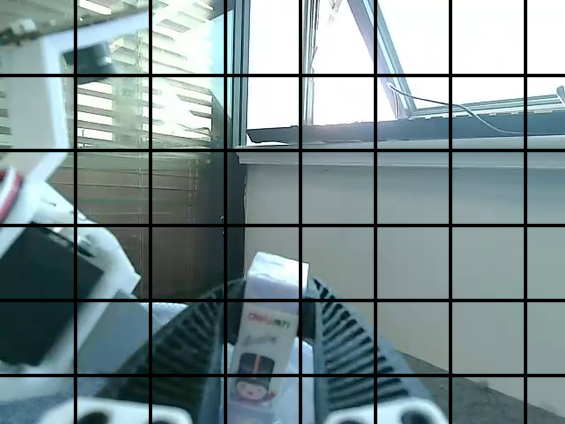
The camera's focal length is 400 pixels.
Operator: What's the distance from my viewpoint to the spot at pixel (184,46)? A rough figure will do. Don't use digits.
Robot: Seventy-two centimetres.
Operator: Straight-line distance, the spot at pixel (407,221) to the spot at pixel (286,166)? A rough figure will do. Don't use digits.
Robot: Twenty-four centimetres.
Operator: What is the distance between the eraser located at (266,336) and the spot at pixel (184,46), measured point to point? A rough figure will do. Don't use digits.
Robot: Seventy-one centimetres.
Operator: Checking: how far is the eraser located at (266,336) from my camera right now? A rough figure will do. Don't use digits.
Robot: Twelve centimetres.
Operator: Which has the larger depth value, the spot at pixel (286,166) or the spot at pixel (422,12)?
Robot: The spot at pixel (422,12).
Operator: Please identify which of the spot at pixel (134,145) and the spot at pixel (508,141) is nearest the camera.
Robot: The spot at pixel (508,141).
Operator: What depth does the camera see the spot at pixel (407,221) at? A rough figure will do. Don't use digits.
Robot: Fifty centimetres.
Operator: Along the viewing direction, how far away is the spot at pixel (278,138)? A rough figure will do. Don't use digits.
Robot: Sixty-three centimetres.
